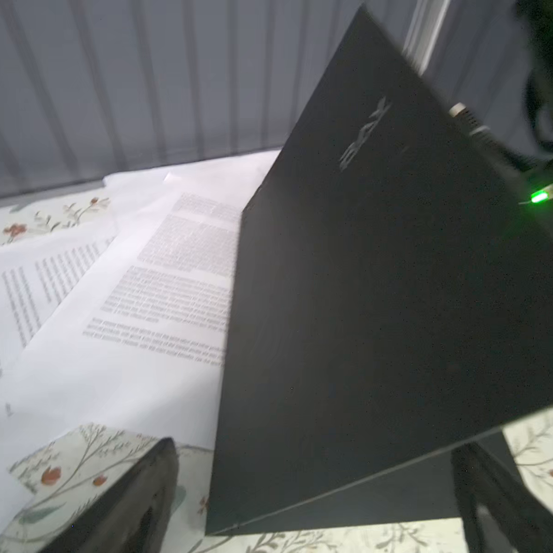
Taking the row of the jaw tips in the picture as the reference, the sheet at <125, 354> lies above it.
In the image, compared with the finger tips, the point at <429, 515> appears lower.
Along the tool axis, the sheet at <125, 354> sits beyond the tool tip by 15.1 centimetres.
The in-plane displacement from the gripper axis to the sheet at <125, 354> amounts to 16.0 centimetres to the left and 8.7 centimetres down.
